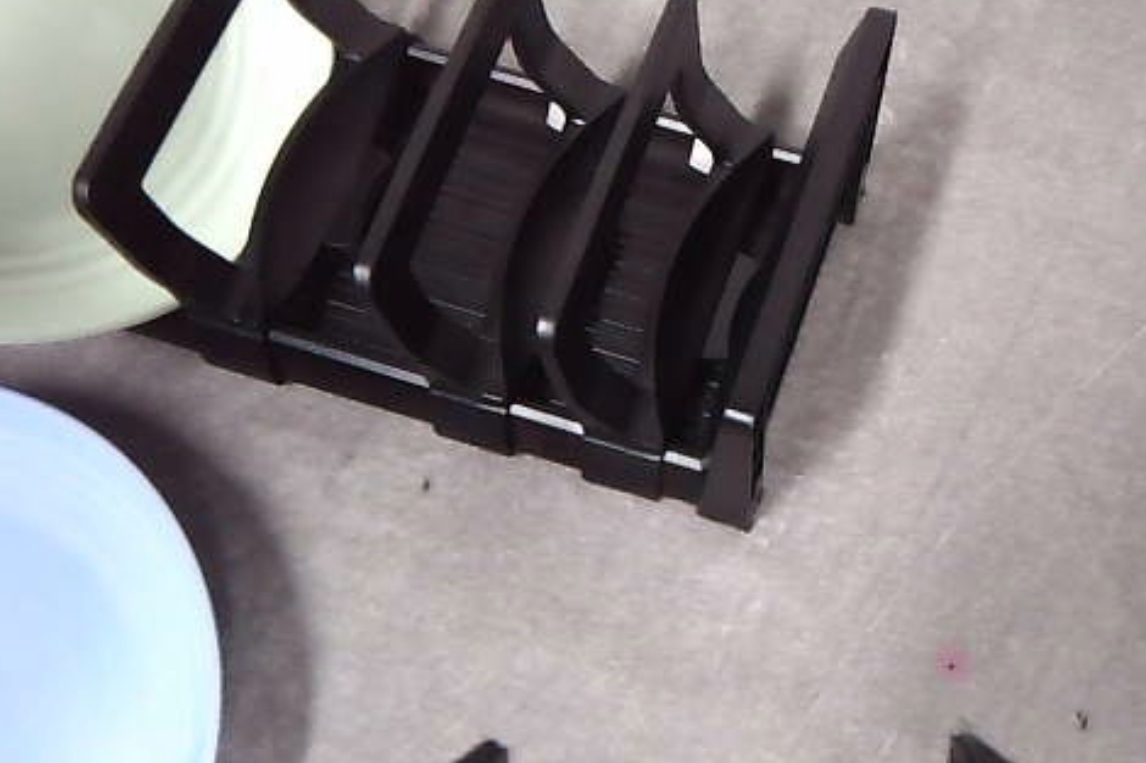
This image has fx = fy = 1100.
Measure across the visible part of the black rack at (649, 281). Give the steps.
True size ≈ 17.0 cm
Edge pixels: (141, 59), (818, 270)
Size in pixels = √((818 − 141)² + (270 − 59)²) = 709 px
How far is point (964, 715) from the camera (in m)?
0.301
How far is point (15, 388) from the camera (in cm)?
33.2
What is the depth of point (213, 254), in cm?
30.2
